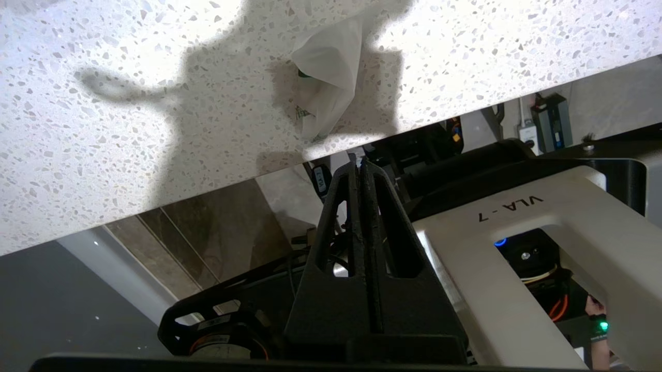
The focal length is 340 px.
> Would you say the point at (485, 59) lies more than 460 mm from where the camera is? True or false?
false
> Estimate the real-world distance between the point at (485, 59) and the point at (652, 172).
221 mm
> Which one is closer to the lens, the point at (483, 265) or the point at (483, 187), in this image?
the point at (483, 265)
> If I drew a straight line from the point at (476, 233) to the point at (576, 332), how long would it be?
194 mm
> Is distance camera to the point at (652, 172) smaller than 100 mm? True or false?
false
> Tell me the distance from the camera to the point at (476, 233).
306 mm
